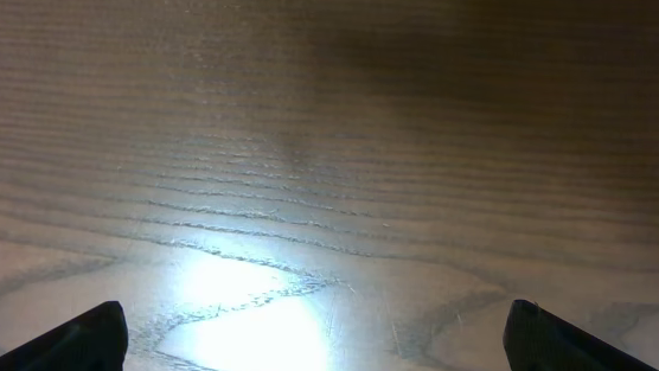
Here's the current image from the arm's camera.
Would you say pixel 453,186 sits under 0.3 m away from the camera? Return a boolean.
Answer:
True
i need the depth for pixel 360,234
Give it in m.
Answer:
Its depth is about 0.189 m.
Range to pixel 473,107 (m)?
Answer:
It's about 0.181 m away.
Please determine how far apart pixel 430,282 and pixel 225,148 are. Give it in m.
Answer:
Roughly 0.120 m in a straight line.
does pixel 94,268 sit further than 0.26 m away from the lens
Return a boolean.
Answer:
False
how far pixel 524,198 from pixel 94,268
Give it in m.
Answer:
Looks like 0.217 m.
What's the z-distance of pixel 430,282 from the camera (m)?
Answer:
It's about 0.192 m away.
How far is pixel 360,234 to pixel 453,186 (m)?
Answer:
Somewhere around 0.050 m.
